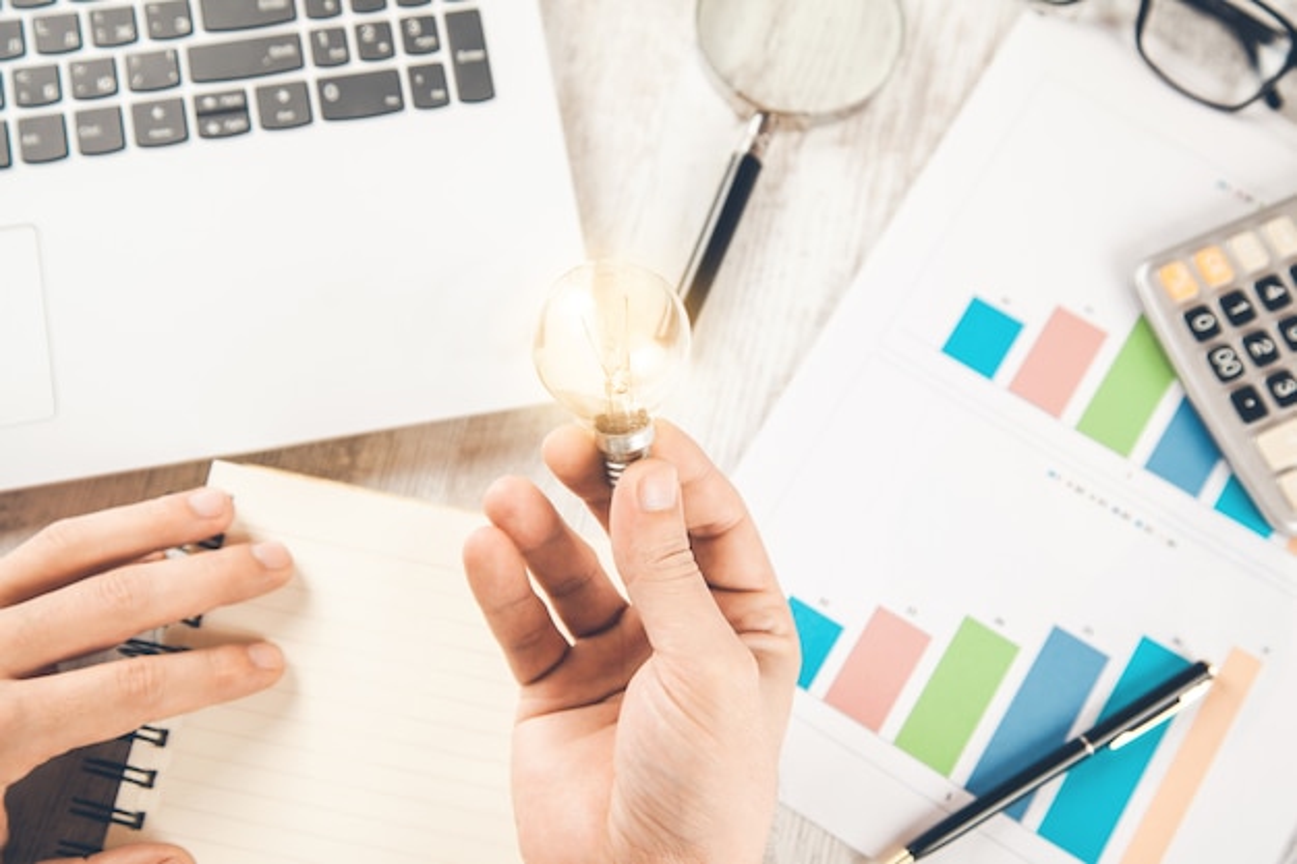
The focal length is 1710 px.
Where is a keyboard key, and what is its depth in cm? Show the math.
Pixel: (245, 59)
Endpoints: (189, 67), (301, 50)
Span in pixels = √((301 - 189)² + (67 - 50)²) = 113 px
Actual span ≈ 3.6 cm
Depth = focal length · actual span / span in pixels = 1710 · 3.6 / 113 = 54.5 cm
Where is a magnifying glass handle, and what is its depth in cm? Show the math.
Pixel: (724, 214)
Endpoints: (690, 322), (765, 112)
Span in pixels = √((765 - 690)² + (322 - 112)²) = 223 px
Actual span ≈ 7.4 cm
Depth = focal length · actual span / span in pixels = 1710 · 7.4 / 223 = 56.7 cm
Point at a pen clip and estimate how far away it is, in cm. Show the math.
Pixel: (1163, 715)
Endpoints: (1109, 749), (1211, 682)
Span in pixels = √((1211 - 1109)² + (749 - 682)²) = 122 px
Actual span ≈ 3.9 cm
Depth = focal length · actual span / span in pixels = 1710 · 3.9 / 122 = 54.7 cm
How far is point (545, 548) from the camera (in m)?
0.536
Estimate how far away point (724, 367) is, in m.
0.578
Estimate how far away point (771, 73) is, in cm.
59.6
